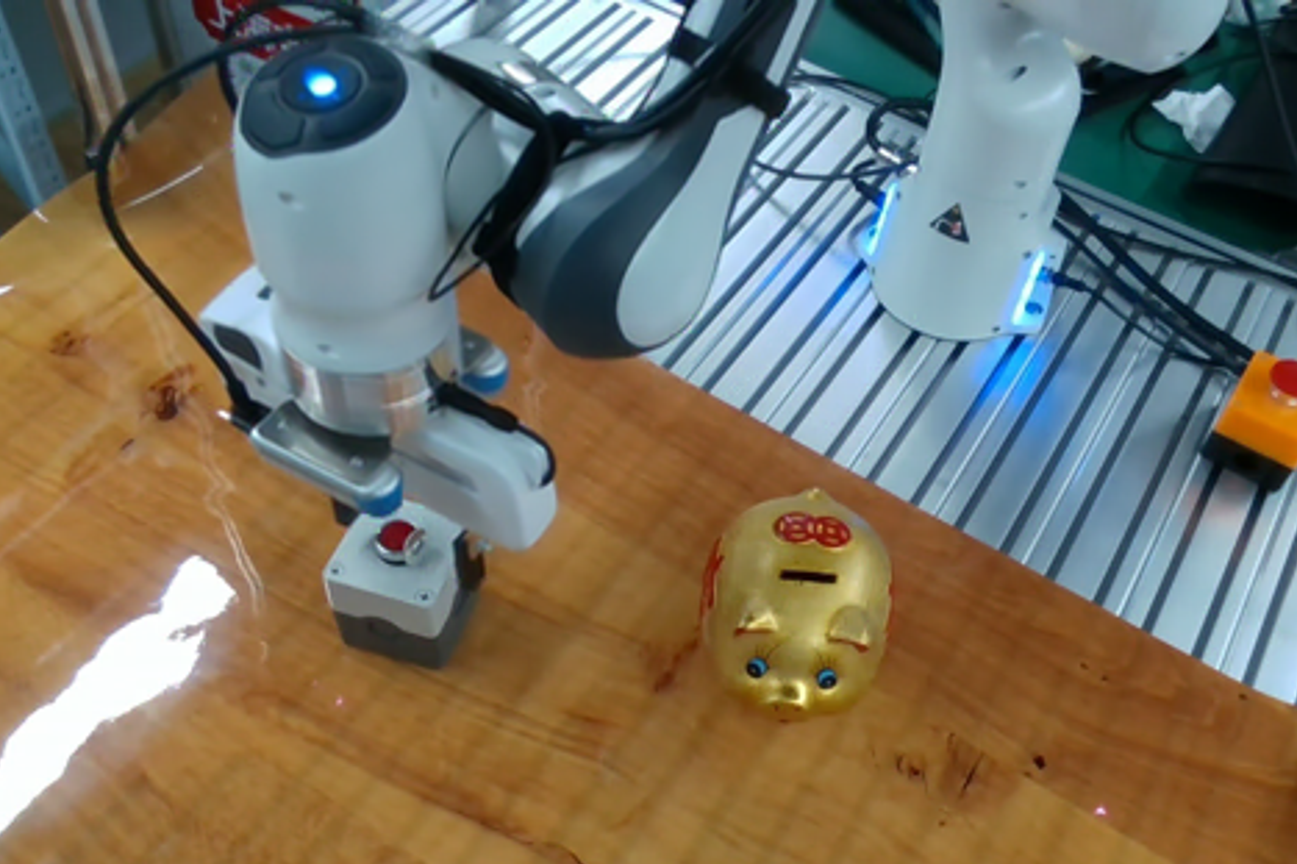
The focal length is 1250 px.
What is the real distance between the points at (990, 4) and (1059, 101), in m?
0.095
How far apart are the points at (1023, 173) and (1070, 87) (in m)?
0.072
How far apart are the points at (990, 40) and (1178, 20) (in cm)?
15.3
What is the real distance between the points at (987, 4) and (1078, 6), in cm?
8.7
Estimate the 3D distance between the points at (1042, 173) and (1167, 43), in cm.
17.6
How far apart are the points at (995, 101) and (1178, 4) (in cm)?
16.2
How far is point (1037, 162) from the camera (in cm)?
99.1
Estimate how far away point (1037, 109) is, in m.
0.955
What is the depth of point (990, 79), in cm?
94.8
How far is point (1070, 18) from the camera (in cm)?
86.4
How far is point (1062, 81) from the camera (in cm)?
96.4
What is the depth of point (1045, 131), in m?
0.967
